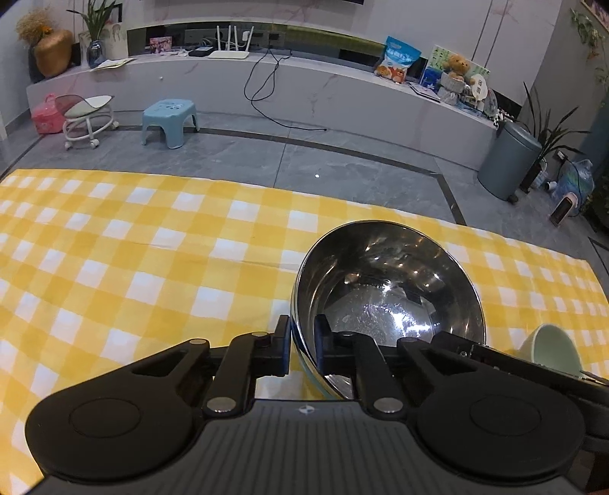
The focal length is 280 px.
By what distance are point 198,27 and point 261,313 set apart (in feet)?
5.467

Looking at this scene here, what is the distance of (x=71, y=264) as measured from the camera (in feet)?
0.680

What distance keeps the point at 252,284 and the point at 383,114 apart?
52.11 inches

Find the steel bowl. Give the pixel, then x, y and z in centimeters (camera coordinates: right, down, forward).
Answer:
(388, 300), at (5.8, 3.2, 19.0)

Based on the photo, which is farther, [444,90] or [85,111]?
[444,90]

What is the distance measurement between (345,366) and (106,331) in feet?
0.630

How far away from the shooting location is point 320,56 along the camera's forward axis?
1.266 m

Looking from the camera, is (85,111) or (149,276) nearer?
(149,276)

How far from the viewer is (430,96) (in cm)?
120.4

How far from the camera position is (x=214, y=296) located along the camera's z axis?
0.220 metres

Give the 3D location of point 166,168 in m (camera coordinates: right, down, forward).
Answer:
(-0.528, -0.328, 0.961)

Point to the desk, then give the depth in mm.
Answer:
[114, 267], 217 mm

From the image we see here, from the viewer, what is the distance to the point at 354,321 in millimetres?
178

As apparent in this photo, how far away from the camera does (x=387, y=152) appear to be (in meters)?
1.296

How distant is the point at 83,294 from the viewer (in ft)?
0.632

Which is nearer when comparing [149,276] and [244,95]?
[149,276]

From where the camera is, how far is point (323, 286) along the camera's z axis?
0.175m

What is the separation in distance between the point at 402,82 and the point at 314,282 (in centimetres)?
153.7

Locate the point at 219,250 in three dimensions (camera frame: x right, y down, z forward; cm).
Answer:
(-7.6, -0.3, 24.9)
